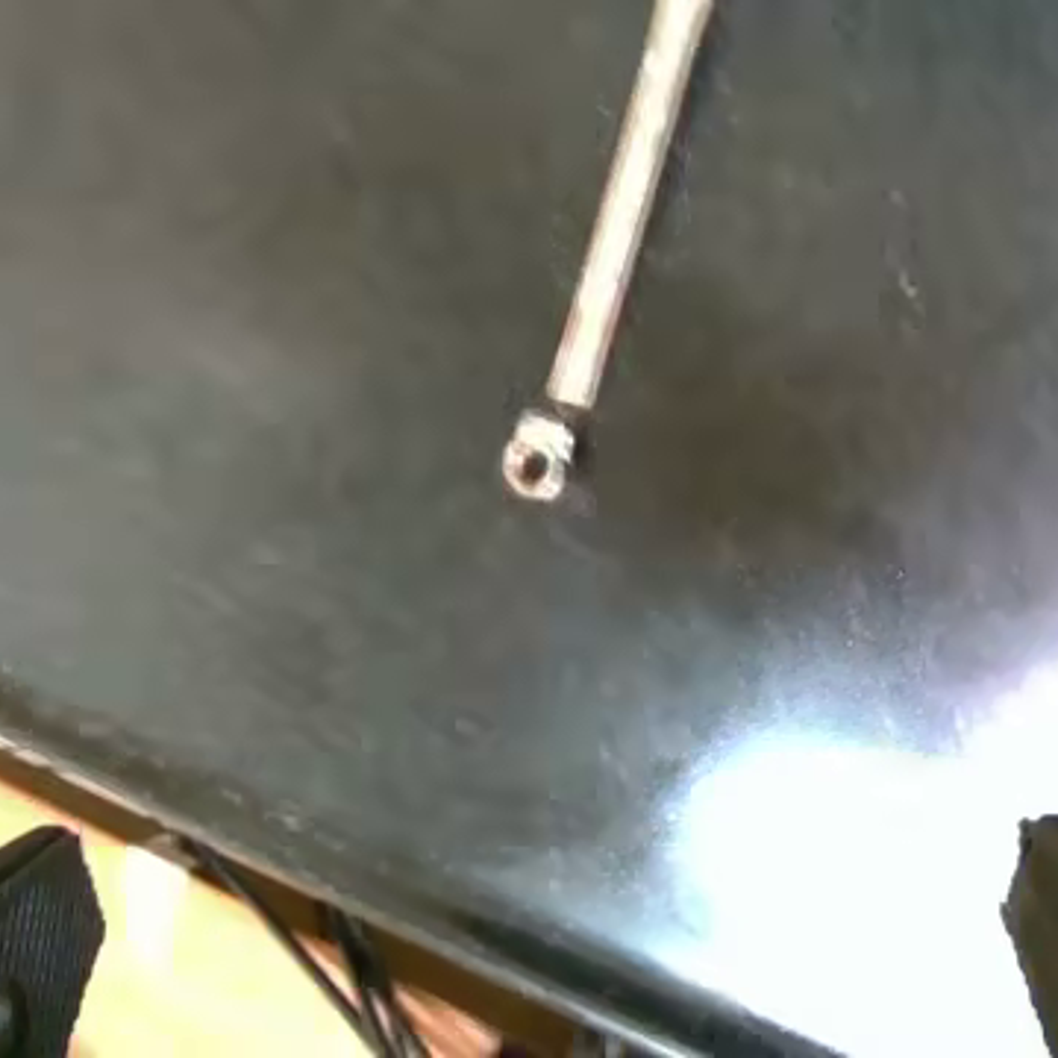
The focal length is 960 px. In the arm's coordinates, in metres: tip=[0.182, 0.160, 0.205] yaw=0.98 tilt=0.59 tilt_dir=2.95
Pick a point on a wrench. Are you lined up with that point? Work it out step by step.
Wrench: pixel (539, 454)
Going straight down, the gripper lands at: (742, 700)
Error right in the image ≈ -0.066 m
Error up in the image ≈ 0.076 m
Image right, in the arm's axes = (cos(yaw), sin(yaw)) = (cos(0.98), sin(0.98)) = (0.557, 0.830)
Image up, in the arm's axes = (-sin(yaw), cos(yaw)) = (-0.830, 0.557)
Move = error right × image right + error up × image up = -0.066 × (0.557, 0.830) + 0.076 × (-0.830, 0.557) = (-0.100, -0.012) m
New position = tip + move = (0.182, 0.160) + (-0.100, -0.012) = (0.082, 0.148) m
Distance to move = √((-0.100)² + (-0.012)²) = 0.101 m
Lined up (within 0.02 m)? 0.101 ≥ 0.02, so no
